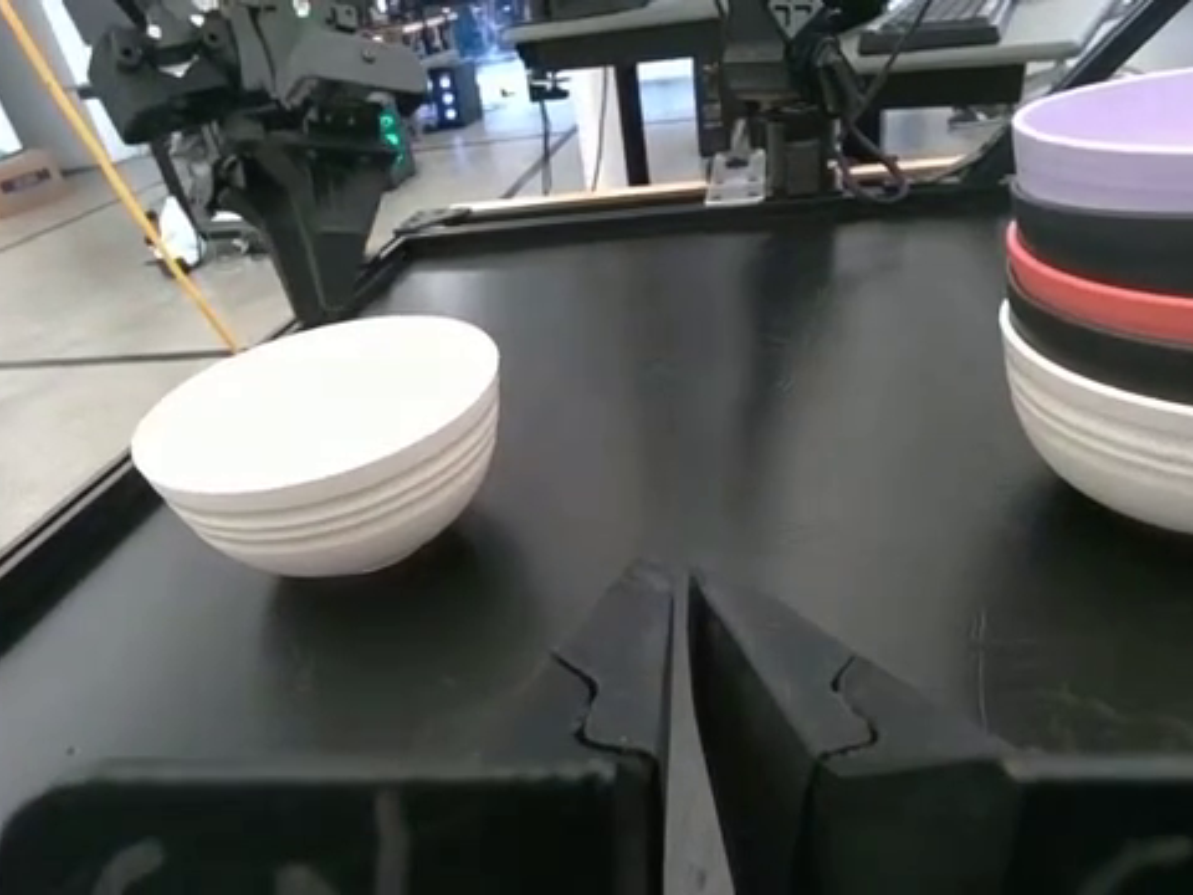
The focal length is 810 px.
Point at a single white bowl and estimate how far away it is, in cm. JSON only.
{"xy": [321, 436], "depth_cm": 39.9}
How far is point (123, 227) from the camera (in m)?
5.101
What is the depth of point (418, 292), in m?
0.666
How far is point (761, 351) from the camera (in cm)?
48.3
